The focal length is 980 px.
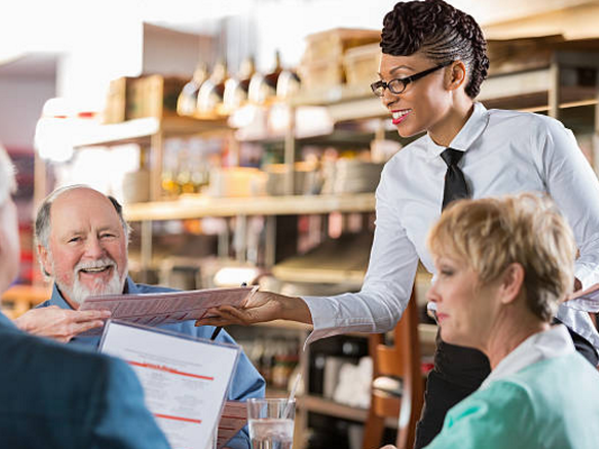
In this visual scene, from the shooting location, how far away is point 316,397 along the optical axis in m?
5.29

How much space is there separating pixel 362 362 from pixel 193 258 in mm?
2568

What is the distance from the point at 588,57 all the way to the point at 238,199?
8.56 feet

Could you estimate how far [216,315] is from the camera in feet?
6.62

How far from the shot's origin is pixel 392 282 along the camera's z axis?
2.34m

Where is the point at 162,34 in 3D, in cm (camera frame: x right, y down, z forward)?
(-143, -198, 1018)

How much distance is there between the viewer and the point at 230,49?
9.50m

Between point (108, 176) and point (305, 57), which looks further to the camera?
point (108, 176)

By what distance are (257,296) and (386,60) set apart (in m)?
0.60

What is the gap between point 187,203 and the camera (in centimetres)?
661

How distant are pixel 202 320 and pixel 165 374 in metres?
0.44

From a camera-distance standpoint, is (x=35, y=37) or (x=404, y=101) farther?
(x=35, y=37)

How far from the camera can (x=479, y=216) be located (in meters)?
1.49

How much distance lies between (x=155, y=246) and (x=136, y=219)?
410 mm

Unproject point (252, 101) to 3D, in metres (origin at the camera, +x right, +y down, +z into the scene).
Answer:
(-0.30, -0.79, 6.31)

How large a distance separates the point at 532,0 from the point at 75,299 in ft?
13.6

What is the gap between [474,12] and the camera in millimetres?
6208

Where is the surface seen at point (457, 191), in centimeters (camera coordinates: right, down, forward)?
(35, -7, 216)

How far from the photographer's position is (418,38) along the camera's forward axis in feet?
7.04

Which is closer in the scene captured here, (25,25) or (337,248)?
(337,248)

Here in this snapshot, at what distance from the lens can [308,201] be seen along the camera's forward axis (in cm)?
549

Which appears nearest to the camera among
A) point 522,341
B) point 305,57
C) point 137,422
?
point 137,422

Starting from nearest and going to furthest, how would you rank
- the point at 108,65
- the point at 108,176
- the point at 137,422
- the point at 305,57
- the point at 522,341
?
the point at 137,422 → the point at 522,341 → the point at 305,57 → the point at 108,176 → the point at 108,65
